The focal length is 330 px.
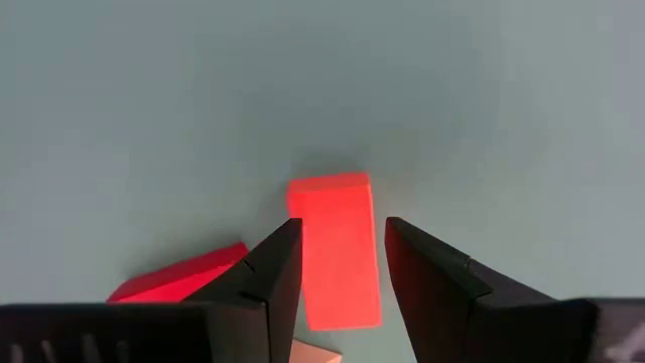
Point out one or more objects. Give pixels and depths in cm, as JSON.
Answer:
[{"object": "red brick block", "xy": [333, 248], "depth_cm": 12.2}]

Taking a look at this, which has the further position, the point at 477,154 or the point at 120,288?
the point at 120,288

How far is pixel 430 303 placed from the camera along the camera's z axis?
0.074 m

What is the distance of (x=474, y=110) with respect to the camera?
11.8 cm

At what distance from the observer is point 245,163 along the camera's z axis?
0.130 meters

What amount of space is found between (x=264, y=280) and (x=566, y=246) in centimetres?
13.1

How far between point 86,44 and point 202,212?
7.6 cm

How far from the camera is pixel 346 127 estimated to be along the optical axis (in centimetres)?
12.3

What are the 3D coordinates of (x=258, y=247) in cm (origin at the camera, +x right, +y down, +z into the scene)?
(-1.5, 1.7, 8.1)

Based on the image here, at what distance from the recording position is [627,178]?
122 millimetres

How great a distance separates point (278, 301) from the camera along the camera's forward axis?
0.216 ft

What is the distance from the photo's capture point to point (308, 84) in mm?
119

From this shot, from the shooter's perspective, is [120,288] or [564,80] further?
[120,288]

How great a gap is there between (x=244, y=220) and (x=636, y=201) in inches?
6.08

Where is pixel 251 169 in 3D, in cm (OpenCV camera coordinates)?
(-2.7, -0.4, 13.1)

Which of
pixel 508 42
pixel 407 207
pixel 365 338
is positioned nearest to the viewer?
pixel 508 42

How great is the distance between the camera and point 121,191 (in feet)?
0.452

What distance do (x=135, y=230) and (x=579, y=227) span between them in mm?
186
